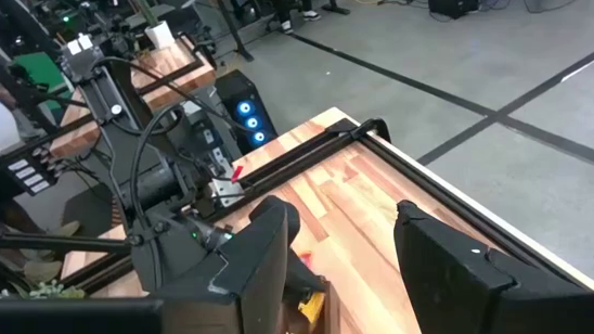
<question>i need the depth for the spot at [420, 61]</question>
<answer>2.900 meters.</answer>
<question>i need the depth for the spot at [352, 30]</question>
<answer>4.062 meters.</answer>
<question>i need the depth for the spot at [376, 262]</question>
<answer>0.548 meters.</answer>
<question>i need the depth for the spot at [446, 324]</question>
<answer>0.075 meters.</answer>
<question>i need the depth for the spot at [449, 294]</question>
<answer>0.074 meters.</answer>
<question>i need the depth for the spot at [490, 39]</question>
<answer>2.759 meters.</answer>
